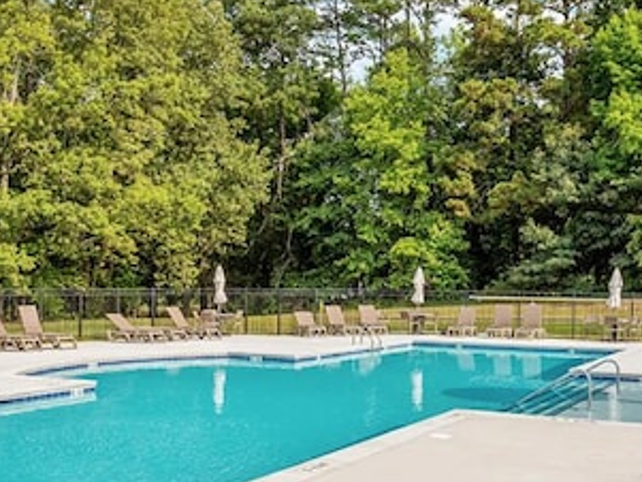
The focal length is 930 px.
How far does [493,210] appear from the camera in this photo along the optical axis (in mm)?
33284

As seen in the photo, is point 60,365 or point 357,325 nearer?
point 60,365

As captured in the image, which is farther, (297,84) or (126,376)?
(297,84)

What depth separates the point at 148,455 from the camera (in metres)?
9.20

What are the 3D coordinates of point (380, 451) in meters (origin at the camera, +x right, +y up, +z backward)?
(0.49, -1.73, -7.61)

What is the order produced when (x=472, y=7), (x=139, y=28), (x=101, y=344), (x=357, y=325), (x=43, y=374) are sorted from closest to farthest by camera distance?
(x=43, y=374), (x=101, y=344), (x=357, y=325), (x=139, y=28), (x=472, y=7)

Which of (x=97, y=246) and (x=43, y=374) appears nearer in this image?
(x=43, y=374)

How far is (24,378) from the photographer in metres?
12.9

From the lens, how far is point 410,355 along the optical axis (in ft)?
64.5

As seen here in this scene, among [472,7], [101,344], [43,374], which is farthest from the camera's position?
[472,7]

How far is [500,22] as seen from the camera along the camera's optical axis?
34281mm

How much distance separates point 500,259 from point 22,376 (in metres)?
24.8

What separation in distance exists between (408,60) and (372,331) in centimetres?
1633

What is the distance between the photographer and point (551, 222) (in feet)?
111

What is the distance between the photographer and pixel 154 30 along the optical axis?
28.4 meters

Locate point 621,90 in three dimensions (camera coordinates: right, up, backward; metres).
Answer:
(10.04, 5.02, -31.49)

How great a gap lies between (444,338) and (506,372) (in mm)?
4809

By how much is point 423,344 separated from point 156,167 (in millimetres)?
12451

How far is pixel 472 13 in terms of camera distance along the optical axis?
3443 centimetres

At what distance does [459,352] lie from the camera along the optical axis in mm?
20175

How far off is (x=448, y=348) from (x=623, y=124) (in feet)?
44.5

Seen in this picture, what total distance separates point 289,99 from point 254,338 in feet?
57.1

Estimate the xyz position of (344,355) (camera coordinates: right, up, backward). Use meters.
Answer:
(0.47, -2.31, -18.69)
